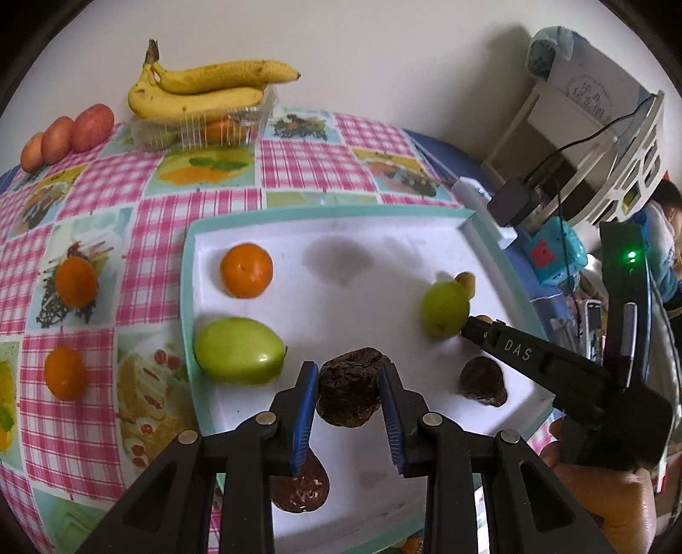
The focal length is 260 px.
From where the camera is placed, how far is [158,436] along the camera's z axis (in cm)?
11.5

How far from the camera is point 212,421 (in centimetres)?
11.6

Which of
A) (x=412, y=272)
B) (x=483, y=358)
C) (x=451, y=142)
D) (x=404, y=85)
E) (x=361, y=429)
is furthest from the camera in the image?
(x=451, y=142)

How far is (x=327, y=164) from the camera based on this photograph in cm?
27.5

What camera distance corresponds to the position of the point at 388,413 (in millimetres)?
86

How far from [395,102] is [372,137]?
12.3cm

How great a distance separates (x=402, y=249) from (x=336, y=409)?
0.173 meters

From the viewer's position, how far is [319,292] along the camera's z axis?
0.633 feet

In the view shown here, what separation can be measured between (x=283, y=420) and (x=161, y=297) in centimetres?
14.6

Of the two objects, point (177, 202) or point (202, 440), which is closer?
point (202, 440)

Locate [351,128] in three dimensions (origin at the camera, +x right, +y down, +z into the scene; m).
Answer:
(0.011, -0.279, 0.360)

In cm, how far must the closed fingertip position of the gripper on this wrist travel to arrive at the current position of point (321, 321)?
5.8

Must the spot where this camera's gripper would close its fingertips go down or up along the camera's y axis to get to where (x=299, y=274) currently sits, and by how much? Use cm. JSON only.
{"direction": "up", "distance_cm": 5.3}

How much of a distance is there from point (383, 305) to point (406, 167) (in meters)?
0.247

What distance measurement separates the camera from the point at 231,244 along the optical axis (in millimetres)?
188

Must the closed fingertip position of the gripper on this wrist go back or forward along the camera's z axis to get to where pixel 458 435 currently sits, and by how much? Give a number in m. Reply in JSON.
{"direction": "back", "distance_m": 0.068}

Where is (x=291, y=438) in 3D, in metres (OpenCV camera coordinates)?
(-0.016, 0.040, 0.067)

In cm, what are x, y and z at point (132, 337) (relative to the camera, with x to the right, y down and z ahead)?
(-14.8, 2.7, 13.6)

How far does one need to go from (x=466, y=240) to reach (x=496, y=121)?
1.427ft

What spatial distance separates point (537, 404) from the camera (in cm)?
20.6

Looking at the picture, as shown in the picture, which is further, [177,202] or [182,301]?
[177,202]

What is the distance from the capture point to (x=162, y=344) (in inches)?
5.62

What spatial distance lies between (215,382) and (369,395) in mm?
95

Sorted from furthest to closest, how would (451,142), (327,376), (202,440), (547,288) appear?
(451,142)
(547,288)
(327,376)
(202,440)

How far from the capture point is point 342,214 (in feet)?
0.698

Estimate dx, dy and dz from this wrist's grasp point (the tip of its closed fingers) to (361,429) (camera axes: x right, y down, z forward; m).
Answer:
(0.011, 0.050, 0.025)
